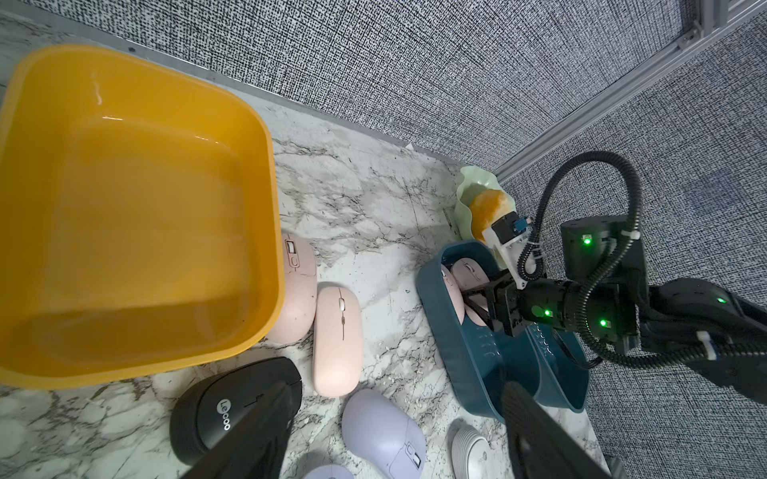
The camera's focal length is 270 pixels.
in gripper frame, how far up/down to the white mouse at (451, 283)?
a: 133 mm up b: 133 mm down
b

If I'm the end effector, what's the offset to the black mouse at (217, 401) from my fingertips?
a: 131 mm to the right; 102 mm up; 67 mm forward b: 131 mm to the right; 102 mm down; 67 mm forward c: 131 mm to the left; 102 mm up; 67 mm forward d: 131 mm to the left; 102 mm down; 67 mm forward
d

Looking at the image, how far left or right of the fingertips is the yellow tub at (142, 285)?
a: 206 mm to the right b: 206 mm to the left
b

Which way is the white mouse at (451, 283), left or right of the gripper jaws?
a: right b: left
a

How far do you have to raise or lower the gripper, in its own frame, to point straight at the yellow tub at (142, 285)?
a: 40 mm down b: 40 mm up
a

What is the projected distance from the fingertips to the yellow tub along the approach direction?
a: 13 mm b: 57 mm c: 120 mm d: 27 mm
c

